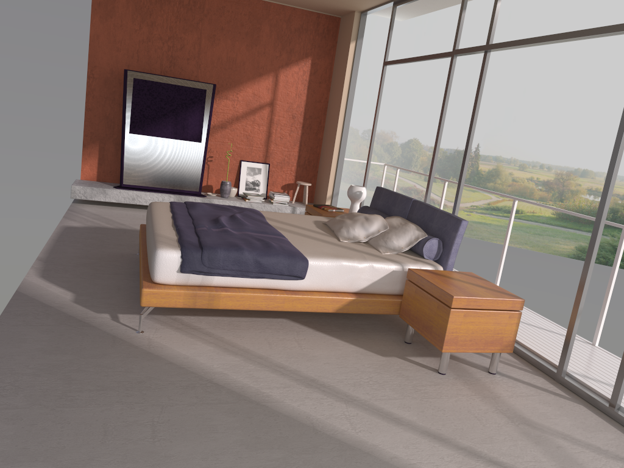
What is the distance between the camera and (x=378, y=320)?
14.7ft

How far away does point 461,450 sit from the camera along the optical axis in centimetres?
275

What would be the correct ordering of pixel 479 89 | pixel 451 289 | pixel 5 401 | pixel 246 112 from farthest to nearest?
1. pixel 246 112
2. pixel 479 89
3. pixel 451 289
4. pixel 5 401

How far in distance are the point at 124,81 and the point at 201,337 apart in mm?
4795

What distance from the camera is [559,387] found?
3.69m

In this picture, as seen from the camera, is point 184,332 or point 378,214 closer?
point 184,332

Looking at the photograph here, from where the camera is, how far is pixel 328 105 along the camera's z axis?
8450 millimetres

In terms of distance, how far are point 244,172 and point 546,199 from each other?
59.0ft

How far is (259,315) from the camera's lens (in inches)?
165

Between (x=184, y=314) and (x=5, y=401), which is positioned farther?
(x=184, y=314)

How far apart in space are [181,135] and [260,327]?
4.31 m

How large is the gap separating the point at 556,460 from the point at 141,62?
6947 mm

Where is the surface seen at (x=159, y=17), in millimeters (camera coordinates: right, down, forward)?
(-2106, -2989, 7457)

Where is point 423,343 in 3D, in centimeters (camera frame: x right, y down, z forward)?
(85, 84, 413)

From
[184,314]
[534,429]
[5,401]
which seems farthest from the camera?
[184,314]

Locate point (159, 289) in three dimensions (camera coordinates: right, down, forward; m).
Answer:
(-1.00, 0.36, 3.54)

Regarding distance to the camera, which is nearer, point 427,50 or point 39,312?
point 39,312

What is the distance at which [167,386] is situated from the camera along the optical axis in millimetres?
2937

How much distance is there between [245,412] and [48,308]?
180 cm

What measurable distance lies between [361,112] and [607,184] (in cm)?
2220

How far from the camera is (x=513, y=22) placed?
22210 mm

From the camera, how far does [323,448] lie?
259 cm

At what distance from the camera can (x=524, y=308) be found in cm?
523
